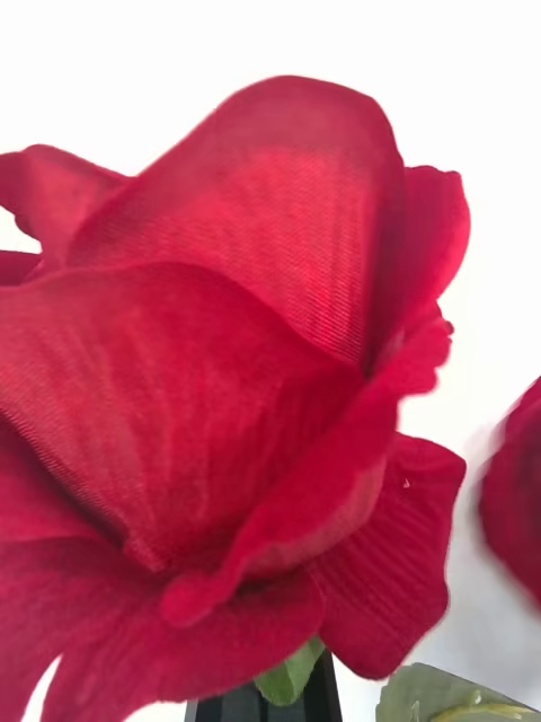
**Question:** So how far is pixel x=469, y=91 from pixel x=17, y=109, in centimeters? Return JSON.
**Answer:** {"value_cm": 17.2}

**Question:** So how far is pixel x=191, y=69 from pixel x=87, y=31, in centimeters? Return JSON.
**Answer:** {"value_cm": 4.2}

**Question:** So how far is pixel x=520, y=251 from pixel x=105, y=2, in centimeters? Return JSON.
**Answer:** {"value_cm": 18.5}

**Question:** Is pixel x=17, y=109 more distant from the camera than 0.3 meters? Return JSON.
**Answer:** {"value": false}

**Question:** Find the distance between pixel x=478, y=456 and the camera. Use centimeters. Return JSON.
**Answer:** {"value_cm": 15.2}

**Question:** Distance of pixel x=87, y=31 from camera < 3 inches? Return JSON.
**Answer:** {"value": false}

